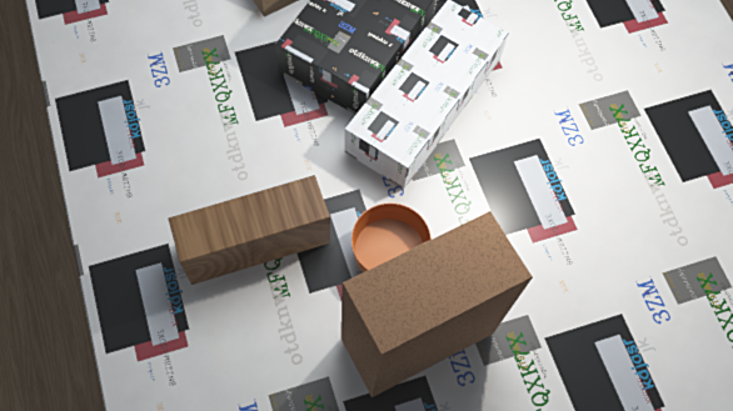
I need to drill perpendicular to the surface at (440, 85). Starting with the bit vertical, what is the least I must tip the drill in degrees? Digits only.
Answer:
0
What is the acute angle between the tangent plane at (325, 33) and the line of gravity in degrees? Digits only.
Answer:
90
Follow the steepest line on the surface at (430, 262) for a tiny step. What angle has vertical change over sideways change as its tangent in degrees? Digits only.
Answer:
0
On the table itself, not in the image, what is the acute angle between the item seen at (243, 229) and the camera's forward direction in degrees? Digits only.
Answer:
66
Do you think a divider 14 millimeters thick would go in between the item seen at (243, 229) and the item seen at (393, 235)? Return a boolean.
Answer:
true
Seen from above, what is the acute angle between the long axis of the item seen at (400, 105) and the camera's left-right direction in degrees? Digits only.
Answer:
56
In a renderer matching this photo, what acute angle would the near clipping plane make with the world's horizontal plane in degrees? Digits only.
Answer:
24
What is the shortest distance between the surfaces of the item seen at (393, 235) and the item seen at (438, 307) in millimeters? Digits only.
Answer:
22
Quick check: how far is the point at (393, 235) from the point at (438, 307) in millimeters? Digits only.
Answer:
261
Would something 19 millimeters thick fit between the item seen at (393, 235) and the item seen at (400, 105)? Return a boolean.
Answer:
true
